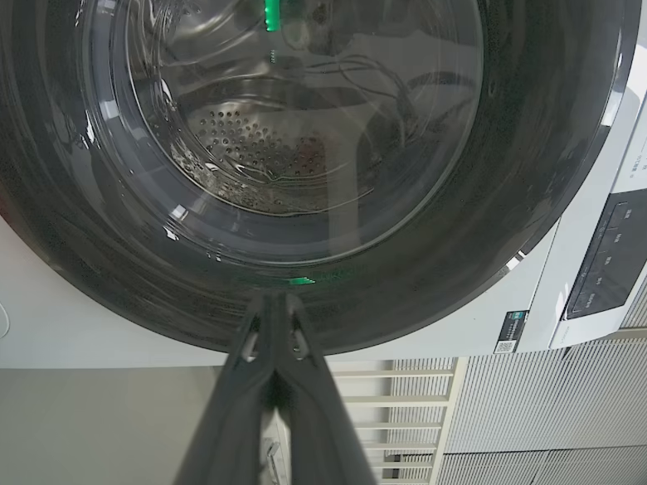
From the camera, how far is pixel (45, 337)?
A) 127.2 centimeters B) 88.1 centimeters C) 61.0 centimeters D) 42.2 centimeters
D
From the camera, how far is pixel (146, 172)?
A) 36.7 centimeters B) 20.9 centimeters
A
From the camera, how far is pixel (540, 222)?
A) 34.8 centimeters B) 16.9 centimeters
A
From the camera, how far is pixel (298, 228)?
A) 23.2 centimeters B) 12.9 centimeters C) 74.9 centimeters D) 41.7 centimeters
D
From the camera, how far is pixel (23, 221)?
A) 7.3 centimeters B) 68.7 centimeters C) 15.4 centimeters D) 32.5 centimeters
D
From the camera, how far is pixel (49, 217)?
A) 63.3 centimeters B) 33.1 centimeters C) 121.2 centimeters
B
